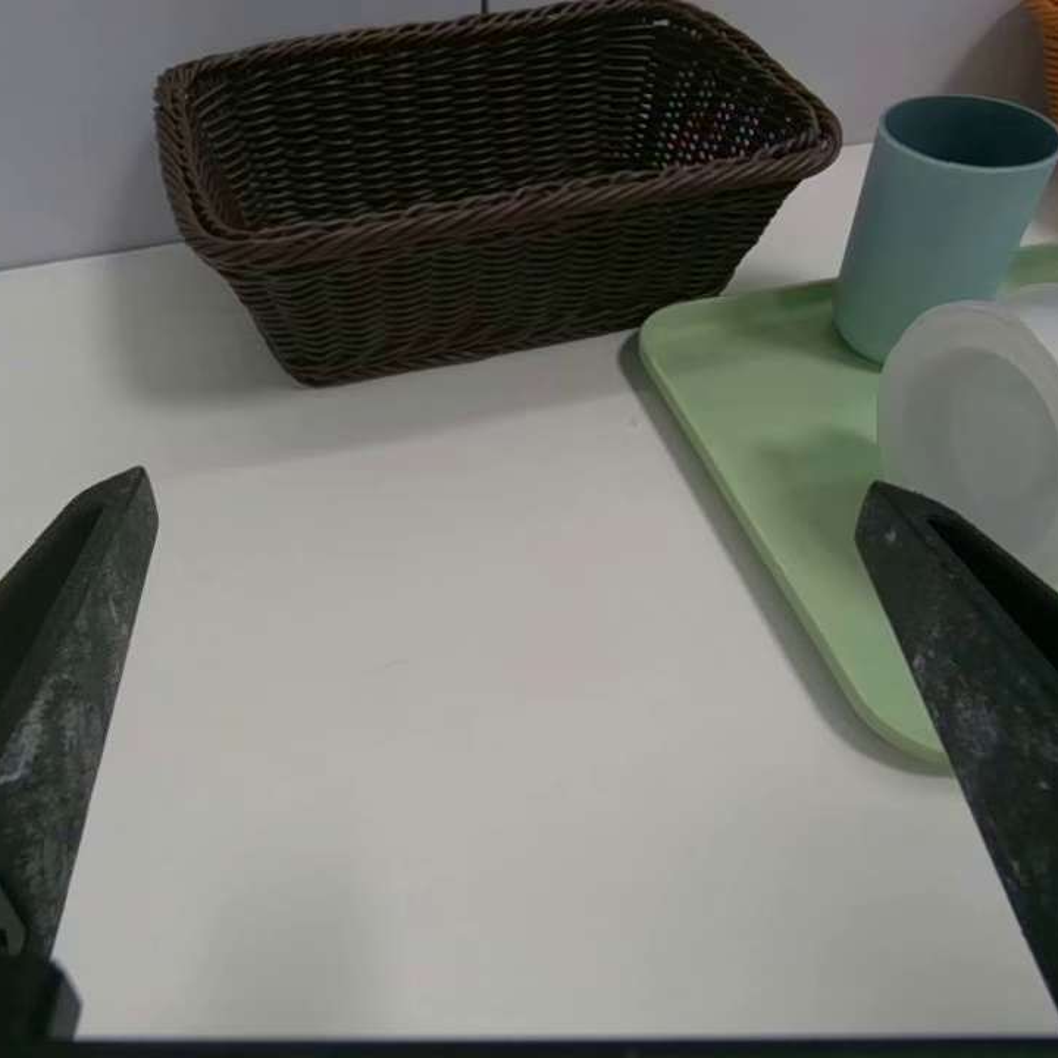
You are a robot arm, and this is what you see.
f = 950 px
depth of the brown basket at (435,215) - 37.6 centimeters.
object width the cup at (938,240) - 6.9 centimeters.
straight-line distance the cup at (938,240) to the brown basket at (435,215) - 21.1 centimeters.
